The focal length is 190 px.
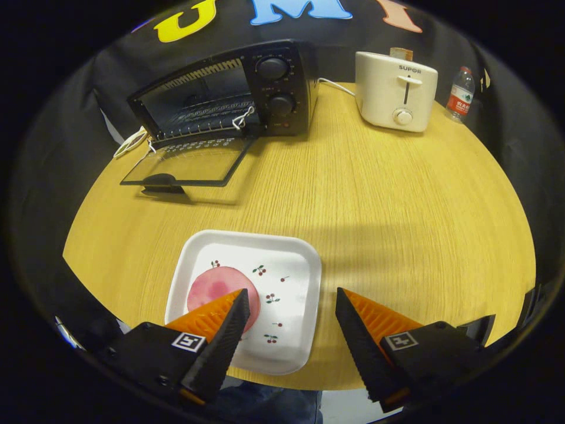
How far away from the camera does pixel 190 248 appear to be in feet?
0.66

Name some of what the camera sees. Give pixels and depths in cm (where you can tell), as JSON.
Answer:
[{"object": "white square plate", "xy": [291, 294], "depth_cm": 17.1}, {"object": "cream pop-up toaster", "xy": [395, 89], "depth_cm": 19.5}, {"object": "small water bottle", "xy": [461, 94]}, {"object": "black toaster oven", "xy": [226, 94]}, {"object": "white cable", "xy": [335, 86]}]

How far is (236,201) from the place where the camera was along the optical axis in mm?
253

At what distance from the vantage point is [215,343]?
0.232 feet

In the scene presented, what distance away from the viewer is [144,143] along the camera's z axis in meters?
0.47

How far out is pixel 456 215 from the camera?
0.17m

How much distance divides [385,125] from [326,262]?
282mm

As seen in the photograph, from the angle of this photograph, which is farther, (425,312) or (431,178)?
(431,178)

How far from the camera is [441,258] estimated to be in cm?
15.5

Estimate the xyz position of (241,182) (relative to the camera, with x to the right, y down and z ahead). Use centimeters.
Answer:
(-5.9, -4.9, 26.8)

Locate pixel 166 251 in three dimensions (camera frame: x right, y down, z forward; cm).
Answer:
(-16.4, 6.2, 23.2)

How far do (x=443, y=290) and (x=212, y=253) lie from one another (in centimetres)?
26.8

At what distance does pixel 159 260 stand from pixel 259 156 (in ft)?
0.76

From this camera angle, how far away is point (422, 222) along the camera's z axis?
182 millimetres

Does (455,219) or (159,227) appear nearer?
(455,219)

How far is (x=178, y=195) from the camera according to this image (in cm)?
28.7

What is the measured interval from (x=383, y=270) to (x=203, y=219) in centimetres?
23.1

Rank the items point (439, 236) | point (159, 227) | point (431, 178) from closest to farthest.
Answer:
point (439, 236) → point (431, 178) → point (159, 227)
